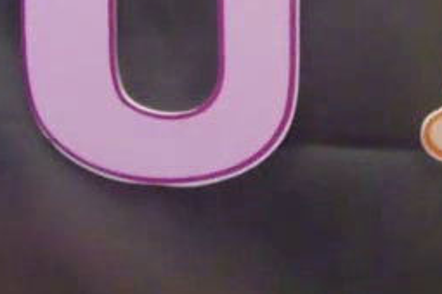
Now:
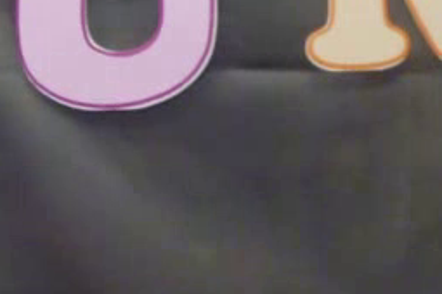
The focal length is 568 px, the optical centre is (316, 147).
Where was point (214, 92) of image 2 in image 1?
[288, 171]
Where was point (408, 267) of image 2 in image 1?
out of view
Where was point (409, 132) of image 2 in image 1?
out of view
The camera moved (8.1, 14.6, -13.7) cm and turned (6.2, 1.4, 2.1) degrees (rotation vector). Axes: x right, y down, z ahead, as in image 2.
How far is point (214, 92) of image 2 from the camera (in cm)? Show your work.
In image 1: (288, 171)
Lens distortion: too large to triangulate
Depth by eye ≈ 61.0 cm
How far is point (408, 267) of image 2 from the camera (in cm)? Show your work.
In image 1: out of view, so can't triangulate
Depth by eye ≈ 63.5 cm
